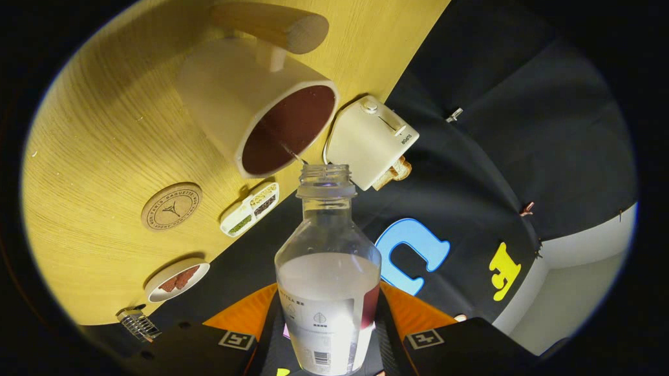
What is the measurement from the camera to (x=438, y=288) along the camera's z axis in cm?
68.5

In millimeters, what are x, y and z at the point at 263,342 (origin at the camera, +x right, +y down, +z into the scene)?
(-32, 79, 66)

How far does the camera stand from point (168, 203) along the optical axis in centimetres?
18.9

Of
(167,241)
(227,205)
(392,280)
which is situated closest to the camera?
(167,241)

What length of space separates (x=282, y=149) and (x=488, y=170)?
1172 millimetres

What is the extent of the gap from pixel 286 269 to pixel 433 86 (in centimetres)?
104.3

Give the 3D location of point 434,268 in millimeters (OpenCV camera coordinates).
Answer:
(396, 359, 712)

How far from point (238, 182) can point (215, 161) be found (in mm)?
87

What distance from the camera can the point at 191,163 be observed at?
188 mm

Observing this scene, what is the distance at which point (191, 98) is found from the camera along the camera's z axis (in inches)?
4.15

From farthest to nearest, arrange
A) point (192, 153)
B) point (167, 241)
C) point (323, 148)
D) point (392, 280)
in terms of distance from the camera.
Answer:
point (392, 280), point (323, 148), point (167, 241), point (192, 153)

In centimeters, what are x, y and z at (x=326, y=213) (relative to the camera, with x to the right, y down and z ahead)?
(-0.4, 1.5, 10.8)

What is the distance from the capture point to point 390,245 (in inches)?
28.13

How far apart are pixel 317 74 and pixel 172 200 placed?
0.218 meters

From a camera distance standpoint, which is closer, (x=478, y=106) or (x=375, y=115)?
(x=375, y=115)

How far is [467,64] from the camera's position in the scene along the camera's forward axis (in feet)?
1.913

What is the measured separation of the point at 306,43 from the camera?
0.220 ft

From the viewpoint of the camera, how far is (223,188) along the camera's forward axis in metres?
0.279

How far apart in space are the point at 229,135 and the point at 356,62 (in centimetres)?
30.2

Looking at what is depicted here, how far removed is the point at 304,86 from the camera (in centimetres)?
9.4

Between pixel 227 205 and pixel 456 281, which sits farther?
pixel 456 281

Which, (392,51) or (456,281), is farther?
(456,281)

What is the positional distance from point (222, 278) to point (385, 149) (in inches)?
25.52
